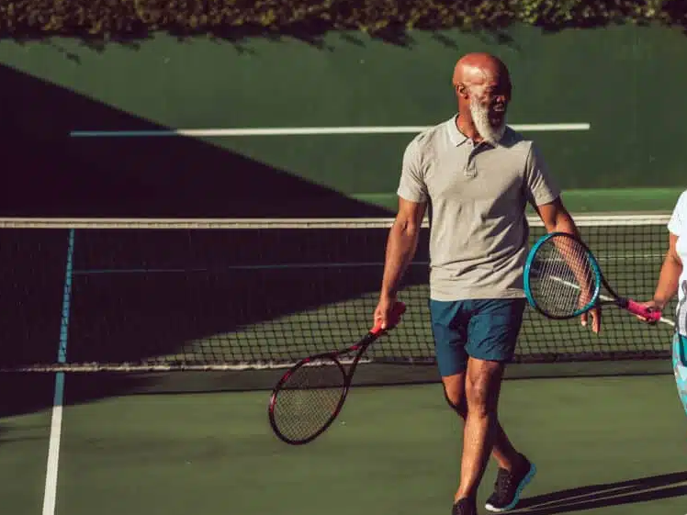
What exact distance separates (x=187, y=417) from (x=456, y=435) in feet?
5.32

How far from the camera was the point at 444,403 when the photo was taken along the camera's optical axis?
9.00 m

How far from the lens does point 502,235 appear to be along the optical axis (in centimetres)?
609

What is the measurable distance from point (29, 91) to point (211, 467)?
1855 centimetres

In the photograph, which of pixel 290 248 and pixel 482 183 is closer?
pixel 482 183

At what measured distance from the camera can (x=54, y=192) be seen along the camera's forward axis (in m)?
25.3

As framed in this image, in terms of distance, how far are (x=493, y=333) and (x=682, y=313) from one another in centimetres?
75

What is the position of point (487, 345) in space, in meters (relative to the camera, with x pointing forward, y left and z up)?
(6.06, -0.57, -0.35)

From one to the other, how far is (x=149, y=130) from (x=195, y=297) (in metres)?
11.6

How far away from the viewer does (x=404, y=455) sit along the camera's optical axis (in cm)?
770

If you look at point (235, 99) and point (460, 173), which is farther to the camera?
point (235, 99)

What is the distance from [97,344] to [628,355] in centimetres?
396

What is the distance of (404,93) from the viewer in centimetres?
2561

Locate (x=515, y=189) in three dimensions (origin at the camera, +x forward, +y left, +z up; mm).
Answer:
(6063, -684, 270)

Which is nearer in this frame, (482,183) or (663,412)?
(482,183)

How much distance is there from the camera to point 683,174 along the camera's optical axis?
26.3 metres

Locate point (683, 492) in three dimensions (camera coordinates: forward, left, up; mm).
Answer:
(6823, -1526, -1056)

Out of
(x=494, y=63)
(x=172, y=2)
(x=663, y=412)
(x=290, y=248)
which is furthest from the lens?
(x=172, y=2)

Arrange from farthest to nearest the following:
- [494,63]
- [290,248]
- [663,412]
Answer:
[290,248]
[663,412]
[494,63]

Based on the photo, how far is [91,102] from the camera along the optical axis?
25274 mm

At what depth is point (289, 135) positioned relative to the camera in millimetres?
25593

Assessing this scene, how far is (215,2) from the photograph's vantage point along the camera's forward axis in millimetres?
25093

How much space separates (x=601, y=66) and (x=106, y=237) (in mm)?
9660
